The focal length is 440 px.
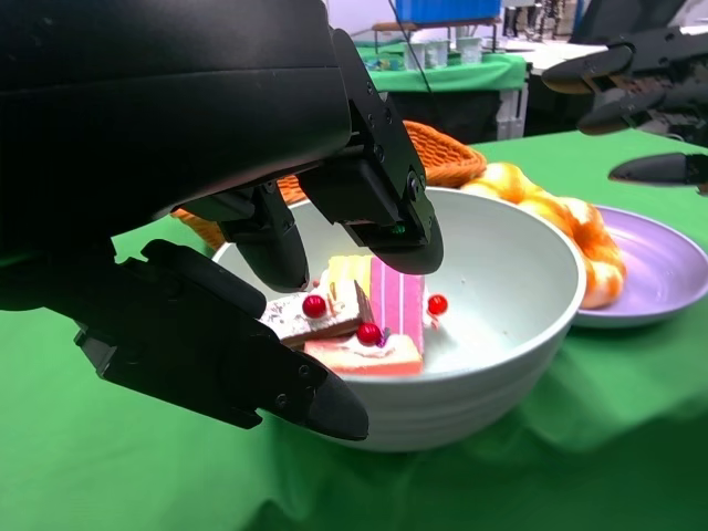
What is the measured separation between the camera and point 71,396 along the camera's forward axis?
0.954 feet

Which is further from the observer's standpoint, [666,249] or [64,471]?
[666,249]

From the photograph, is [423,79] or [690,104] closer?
[690,104]

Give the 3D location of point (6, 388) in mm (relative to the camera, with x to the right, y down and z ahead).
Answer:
(-249, 86, 300)

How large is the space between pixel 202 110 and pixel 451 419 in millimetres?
150

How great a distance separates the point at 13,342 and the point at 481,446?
36.4cm

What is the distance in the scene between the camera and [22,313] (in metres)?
0.378

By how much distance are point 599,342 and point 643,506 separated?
0.392 ft

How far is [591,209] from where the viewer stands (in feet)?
1.160

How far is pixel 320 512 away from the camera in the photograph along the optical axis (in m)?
0.213

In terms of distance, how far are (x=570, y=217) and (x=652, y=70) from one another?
130 mm

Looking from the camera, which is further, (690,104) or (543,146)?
(543,146)

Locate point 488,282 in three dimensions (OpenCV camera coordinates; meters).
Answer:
(0.086, 0.011, 0.295)

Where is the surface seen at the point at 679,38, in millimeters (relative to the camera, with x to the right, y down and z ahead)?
(169, -121, 227)

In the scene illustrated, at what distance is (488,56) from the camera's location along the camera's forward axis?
3.497ft

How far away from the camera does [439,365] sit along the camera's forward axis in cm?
27.9

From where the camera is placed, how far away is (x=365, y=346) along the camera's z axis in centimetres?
24.1

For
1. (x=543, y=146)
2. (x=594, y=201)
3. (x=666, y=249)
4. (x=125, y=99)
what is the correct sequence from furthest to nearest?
(x=543, y=146)
(x=594, y=201)
(x=666, y=249)
(x=125, y=99)

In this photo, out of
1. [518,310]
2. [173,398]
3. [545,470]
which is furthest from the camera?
[518,310]

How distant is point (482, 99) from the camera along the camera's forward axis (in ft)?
3.442

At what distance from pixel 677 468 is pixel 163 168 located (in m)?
0.276

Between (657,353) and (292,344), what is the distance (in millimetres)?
244

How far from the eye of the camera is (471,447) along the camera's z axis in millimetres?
238
